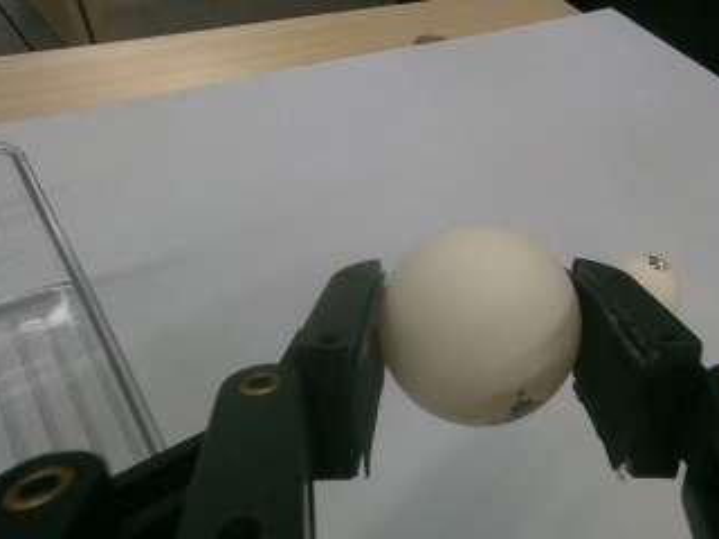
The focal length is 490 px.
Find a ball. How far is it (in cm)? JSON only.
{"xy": [481, 324], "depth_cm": 6.8}
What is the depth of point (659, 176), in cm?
36.5
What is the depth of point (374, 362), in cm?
8.5
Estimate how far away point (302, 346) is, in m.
0.070
